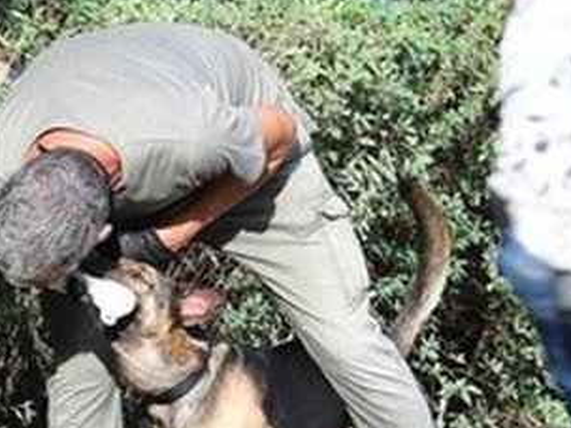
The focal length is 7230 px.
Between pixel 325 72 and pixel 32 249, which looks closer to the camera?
pixel 32 249

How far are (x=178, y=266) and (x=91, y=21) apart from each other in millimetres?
1051

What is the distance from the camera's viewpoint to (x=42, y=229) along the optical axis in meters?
13.7

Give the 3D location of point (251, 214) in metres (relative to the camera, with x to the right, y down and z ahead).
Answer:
(-0.07, 0.00, 15.23)

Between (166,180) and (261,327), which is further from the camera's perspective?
(261,327)

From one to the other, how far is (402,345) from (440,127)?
1.45 meters

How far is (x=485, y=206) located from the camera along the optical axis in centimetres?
1818

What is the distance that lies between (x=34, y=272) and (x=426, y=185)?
154 inches

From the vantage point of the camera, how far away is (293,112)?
15.4 metres

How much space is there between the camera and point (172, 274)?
15710 millimetres

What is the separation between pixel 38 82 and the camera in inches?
577

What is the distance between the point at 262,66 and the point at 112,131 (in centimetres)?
129

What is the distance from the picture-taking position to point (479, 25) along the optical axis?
18070 millimetres

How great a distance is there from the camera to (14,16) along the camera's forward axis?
17.2 meters

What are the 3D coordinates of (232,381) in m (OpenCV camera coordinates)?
(-0.11, 0.36, 15.33)

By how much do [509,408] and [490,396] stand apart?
0.22 feet

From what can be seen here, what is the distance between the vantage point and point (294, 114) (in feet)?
50.6

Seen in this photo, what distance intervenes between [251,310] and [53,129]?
2705 millimetres

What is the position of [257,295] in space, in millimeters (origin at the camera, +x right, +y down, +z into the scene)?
(-66, 190, 17002)

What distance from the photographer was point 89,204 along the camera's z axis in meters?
13.8
